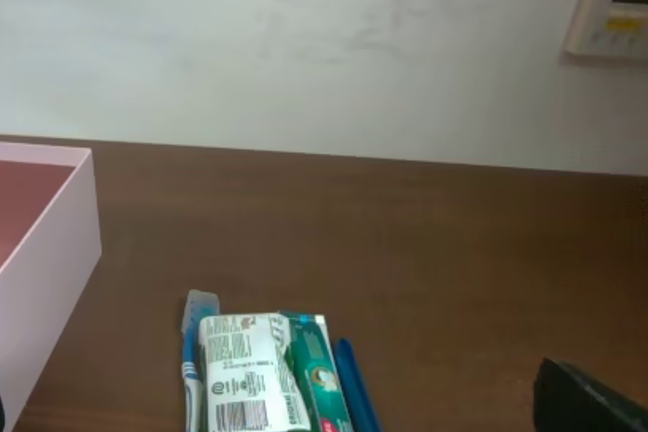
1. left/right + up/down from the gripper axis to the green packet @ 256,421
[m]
0.003 meters right, 0.131 meters down
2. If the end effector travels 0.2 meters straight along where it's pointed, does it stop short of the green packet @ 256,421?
No
